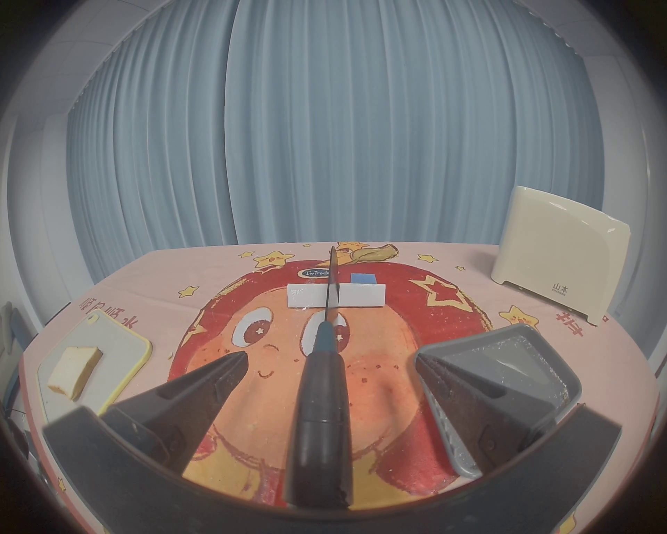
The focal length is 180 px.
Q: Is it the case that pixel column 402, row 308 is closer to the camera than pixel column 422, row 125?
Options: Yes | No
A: Yes
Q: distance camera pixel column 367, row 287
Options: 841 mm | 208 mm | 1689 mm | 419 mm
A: 208 mm
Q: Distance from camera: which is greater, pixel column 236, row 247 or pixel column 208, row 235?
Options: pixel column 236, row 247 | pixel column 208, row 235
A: pixel column 208, row 235
